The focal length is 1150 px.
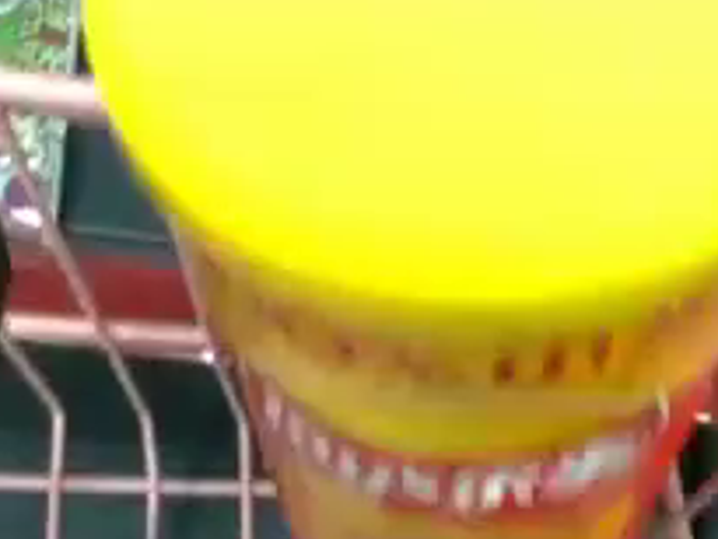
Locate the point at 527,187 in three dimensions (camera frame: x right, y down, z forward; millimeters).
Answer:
(13, -6, 87)

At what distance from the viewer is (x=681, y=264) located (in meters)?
0.09

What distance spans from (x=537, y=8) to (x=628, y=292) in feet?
0.08

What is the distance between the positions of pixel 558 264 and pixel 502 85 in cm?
1.6

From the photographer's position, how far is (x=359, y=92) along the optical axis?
0.09 m

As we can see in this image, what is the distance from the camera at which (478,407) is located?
0.10m

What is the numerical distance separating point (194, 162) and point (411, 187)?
17mm

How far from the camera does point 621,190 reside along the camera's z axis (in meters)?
0.09

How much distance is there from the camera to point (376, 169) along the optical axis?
0.09m

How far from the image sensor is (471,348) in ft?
0.30

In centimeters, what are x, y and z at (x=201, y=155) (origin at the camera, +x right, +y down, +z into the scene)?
(-1.2, -0.9, 9.0)

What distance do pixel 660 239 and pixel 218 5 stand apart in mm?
41

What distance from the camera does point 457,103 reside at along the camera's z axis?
0.09 meters

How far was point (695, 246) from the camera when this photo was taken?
0.09 metres

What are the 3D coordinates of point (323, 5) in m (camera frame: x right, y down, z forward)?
(-0.003, -0.022, 0.095)

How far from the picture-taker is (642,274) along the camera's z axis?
8.5 cm
